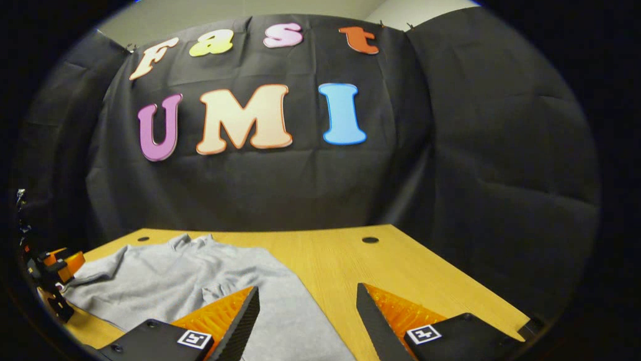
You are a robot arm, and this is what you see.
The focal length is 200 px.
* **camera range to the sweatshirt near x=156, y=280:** 10 in
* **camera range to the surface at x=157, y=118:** 24 in
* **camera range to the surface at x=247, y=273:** 13 in
